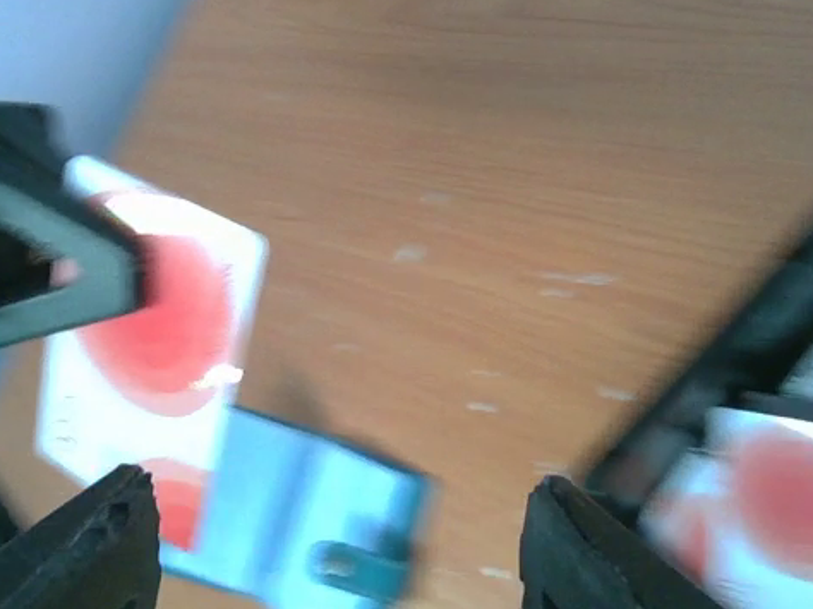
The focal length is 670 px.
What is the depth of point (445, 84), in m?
0.448
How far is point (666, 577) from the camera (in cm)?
6.4
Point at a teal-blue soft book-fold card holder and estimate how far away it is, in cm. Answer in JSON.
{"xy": [309, 525], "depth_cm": 37.7}
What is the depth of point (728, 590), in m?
0.244
